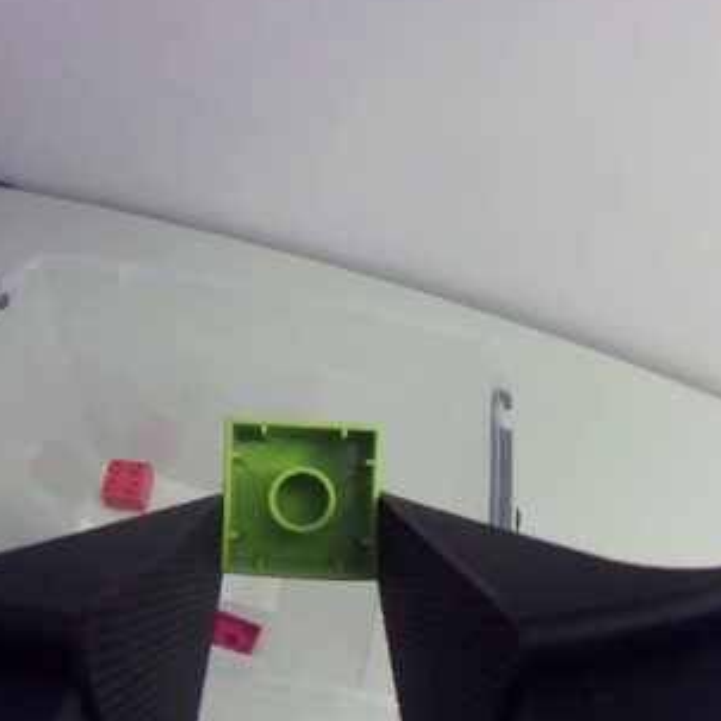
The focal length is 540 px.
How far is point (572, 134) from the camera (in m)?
0.406
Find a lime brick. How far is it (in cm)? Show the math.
Location: (301, 500)
Edges: (296, 576), (304, 422)
Apparent size = √((304 - 296)² + (576 - 422)²) = 154 px
Actual size ≈ 3.0 cm
Distance = focal length × actual size / apparent size = 540 × 3.0 / 154 = 10.5 cm
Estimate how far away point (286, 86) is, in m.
0.477
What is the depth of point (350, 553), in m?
0.099
